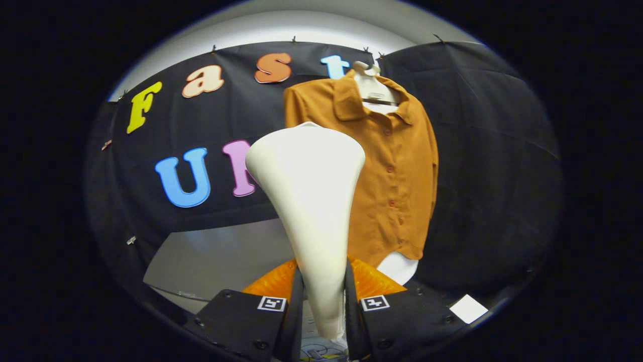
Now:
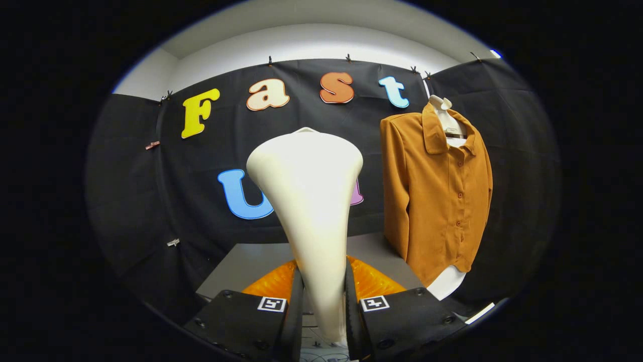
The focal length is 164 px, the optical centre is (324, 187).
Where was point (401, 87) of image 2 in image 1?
[345, 65]
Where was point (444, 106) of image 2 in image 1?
[370, 72]
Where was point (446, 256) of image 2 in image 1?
[383, 242]
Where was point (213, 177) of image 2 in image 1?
[152, 168]
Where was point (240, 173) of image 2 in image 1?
[174, 160]
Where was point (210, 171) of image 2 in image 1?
[149, 162]
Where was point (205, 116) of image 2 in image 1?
[146, 109]
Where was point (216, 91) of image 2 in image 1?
[159, 84]
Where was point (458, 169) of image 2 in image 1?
[385, 138]
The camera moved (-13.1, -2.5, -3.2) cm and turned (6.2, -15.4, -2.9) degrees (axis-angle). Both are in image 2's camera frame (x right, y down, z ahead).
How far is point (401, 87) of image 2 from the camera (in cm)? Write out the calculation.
In image 1: (345, 65)
Lens distortion: too large to triangulate
Depth ≈ 87.0 cm
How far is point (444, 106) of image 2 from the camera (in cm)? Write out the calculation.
In image 1: (370, 72)
Lens distortion: too large to triangulate
Depth ≈ 32.0 cm
